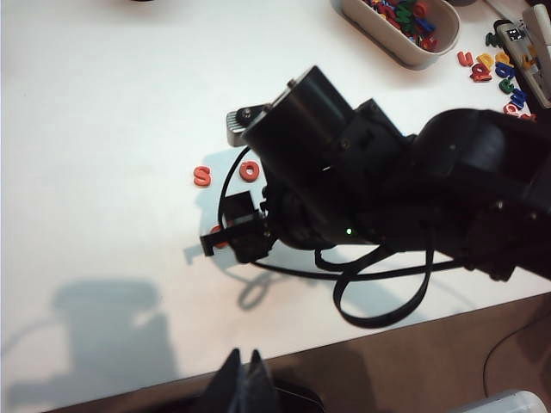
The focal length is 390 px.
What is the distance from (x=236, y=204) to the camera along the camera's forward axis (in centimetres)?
33.2

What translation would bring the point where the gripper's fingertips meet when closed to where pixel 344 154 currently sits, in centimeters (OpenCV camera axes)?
(4.3, -6.7, 11.7)

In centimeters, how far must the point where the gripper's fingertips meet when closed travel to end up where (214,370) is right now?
33.8

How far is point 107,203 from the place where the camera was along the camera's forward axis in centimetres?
42.4

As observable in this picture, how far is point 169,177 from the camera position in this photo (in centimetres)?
44.9

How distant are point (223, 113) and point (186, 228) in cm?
15.6

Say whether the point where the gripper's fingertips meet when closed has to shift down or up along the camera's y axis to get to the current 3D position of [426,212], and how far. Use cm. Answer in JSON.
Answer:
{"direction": "up", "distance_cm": 3.5}

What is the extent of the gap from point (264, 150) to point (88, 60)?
36.0 cm

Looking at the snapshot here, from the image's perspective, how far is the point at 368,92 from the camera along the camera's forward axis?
1.832 feet

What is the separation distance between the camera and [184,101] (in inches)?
19.02

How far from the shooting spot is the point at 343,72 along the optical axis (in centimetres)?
55.8

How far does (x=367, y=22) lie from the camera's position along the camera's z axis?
567 mm

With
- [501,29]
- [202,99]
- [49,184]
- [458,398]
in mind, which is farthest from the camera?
[458,398]

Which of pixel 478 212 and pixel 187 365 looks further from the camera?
pixel 187 365

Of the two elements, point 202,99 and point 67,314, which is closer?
point 67,314

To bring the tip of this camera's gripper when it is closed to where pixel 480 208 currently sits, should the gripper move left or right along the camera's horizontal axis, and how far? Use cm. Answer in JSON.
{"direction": "right", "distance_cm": 10.1}

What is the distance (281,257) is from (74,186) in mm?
239

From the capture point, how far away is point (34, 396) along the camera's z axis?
0.36m

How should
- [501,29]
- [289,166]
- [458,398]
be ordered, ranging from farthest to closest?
1. [458,398]
2. [501,29]
3. [289,166]

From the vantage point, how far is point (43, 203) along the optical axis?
0.41 m

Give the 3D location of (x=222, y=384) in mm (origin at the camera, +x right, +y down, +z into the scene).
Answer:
(-13, 37, 83)

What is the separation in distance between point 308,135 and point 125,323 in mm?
295

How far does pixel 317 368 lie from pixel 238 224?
0.94m

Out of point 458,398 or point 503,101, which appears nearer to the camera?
point 503,101

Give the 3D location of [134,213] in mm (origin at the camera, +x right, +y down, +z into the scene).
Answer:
(-162, 7, 428)

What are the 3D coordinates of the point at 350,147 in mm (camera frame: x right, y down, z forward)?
(37, -33, 213)

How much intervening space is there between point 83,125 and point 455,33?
51.8 centimetres
